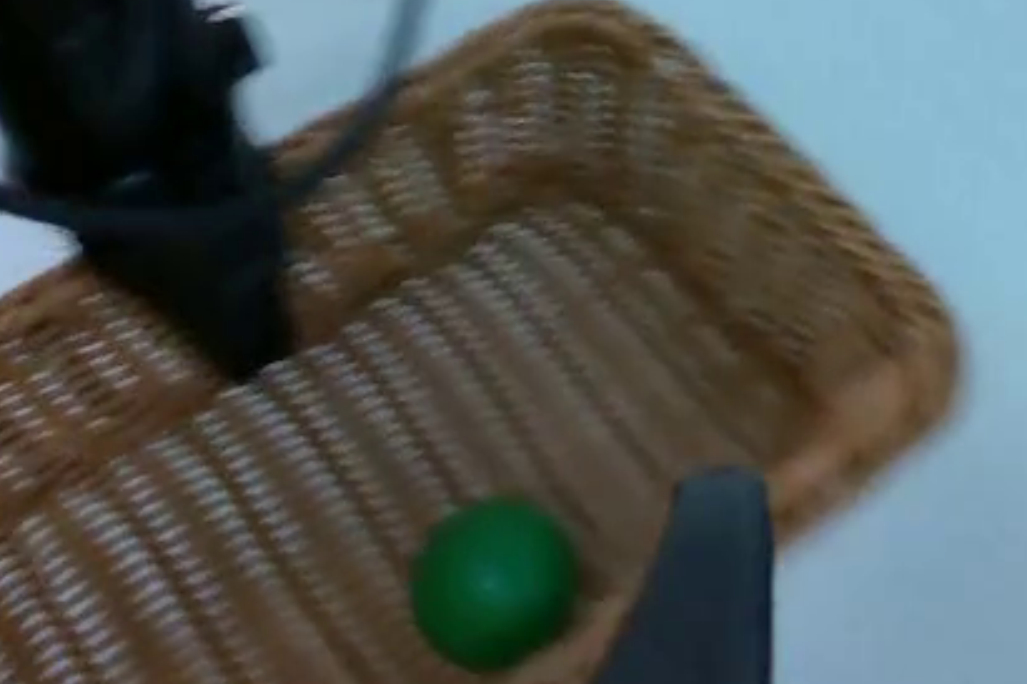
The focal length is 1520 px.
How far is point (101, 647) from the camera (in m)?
0.501
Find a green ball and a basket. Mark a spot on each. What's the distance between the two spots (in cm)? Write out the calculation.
Green ball: at (494, 580), depth: about 47.8 cm
Basket: at (862, 281), depth: about 50.5 cm
Gap in the image plane: about 14.9 cm
Depth gap = 50.5 - 47.8 = 2.7 cm
Total distance = sqrt(gap in the image plane^2 + depth gap^2) = sqrt(14.9^2 + 2.7^2) = 15.1 cm
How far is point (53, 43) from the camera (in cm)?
37.7
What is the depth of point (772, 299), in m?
0.555
